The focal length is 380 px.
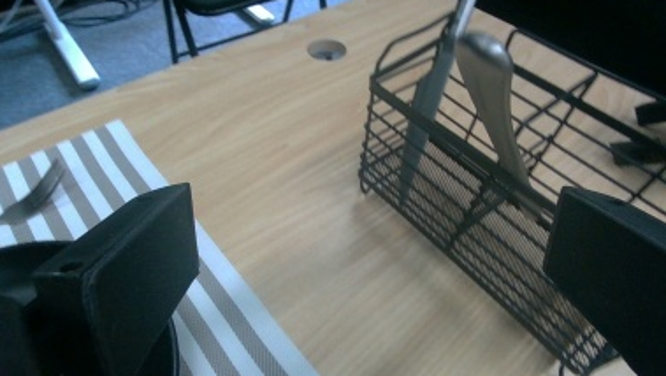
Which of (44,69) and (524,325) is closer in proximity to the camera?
(524,325)

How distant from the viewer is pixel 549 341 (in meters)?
0.254

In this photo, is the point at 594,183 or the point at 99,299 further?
the point at 594,183

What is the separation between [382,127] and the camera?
0.391 m

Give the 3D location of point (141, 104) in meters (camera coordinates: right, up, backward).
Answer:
(-0.203, 0.088, -0.404)

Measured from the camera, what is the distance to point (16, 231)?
0.302m

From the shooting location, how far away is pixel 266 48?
478mm

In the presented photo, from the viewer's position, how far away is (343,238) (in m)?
0.306

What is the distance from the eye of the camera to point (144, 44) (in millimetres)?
1558

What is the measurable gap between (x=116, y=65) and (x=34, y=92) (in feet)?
0.941

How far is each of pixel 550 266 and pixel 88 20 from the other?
207.0 cm

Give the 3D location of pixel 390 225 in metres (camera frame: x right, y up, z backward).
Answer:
(0.048, -0.031, -0.316)

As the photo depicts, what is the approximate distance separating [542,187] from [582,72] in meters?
0.221

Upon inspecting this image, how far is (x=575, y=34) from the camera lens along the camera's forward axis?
47.71 inches

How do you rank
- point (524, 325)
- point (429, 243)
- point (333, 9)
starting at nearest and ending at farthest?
point (524, 325) < point (429, 243) < point (333, 9)

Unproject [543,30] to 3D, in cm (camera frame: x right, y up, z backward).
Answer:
(72.2, 53.8, -129.1)

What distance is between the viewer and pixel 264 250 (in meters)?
0.297

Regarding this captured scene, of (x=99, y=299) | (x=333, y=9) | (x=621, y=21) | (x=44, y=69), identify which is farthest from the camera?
(x=44, y=69)

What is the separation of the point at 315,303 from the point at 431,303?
0.275 ft

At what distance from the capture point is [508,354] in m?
0.253

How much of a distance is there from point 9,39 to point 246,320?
76.03 inches

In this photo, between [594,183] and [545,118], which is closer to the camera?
[594,183]
